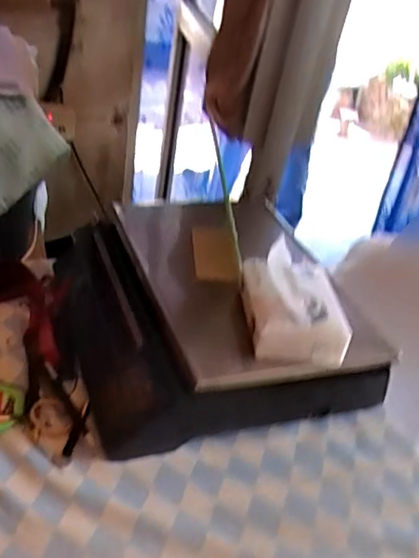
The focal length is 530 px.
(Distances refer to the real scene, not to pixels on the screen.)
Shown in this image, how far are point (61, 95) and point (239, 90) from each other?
0.652 m

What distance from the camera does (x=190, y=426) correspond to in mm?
530

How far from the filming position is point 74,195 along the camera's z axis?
1.469 m

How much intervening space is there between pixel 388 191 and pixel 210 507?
5.646ft

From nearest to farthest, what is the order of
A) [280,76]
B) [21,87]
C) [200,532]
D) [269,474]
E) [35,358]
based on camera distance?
[200,532] → [269,474] → [35,358] → [280,76] → [21,87]

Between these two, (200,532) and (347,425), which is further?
(347,425)

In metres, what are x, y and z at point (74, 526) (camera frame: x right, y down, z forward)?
(-0.122, 0.225, 0.445)

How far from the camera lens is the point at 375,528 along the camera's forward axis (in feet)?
1.686

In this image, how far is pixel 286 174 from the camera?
2413mm

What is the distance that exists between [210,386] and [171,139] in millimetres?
1072

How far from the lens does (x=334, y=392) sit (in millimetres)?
572

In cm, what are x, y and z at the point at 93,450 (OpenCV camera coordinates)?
(-11.9, 17.7, 51.8)

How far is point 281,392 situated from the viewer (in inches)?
21.36

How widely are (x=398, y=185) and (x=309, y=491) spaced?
5.449 feet

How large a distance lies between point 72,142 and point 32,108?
43.8cm

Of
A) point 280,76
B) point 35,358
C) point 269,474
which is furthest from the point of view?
point 280,76

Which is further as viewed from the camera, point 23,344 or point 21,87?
point 21,87

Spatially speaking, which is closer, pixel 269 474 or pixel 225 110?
pixel 269 474

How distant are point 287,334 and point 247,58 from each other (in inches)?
17.59

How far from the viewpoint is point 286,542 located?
47.8 centimetres

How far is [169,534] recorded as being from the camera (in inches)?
18.11

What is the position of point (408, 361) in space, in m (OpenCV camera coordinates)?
(0.296, 0.128, 0.828)

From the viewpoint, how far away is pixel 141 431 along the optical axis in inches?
20.19
